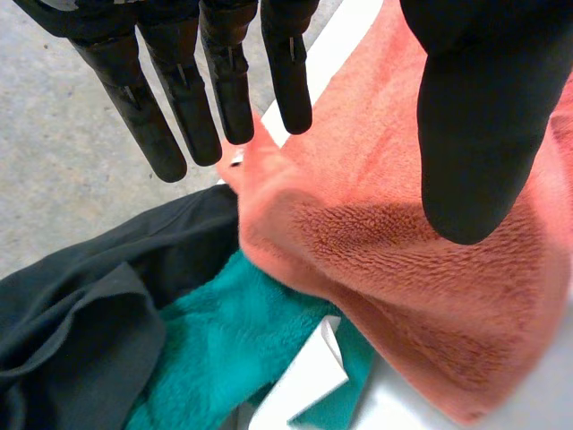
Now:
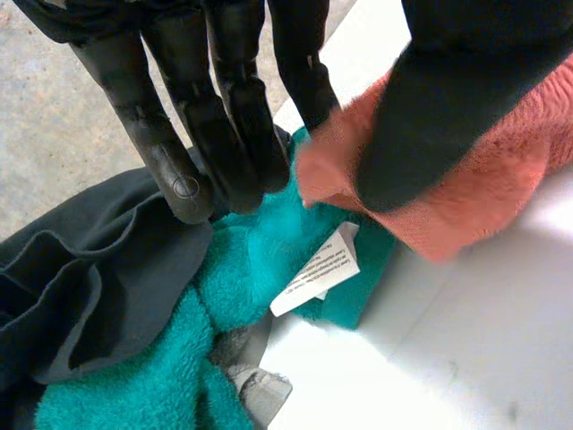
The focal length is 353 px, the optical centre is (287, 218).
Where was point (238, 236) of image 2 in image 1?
[196, 327]
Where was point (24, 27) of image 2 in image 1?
out of view
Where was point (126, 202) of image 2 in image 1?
[63, 286]
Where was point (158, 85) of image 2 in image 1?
[105, 136]
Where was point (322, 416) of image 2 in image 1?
out of view
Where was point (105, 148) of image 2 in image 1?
[44, 204]
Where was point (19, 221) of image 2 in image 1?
out of view
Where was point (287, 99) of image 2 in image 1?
hidden
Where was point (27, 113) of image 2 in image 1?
out of view
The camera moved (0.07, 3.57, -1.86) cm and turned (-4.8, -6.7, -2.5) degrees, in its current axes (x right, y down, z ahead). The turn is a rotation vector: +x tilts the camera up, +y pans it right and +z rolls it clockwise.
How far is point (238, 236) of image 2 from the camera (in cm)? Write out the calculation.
Match in image 1: (196, 327)
Lens distortion: small
Corrected for the turn = (196, 327) rotated by (4.8, 6.7, 2.5) degrees = (237, 290)
Parallax in y = 290 - 236 = 54 px
Pixels from centre = 290 - 218 = 72 px
Depth = (focal length * move down - pixels from centre * move ahead) / parallax = (353 * 3.57 - 72 * (-1.86)) / 54 = (1260.21 - (-133.92)) / 54 = 1394.13 / 54 = 25.8 cm
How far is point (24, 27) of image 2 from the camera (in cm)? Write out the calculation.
Match in image 1: out of view, so can't triangulate
Depth ~ 52.0 cm
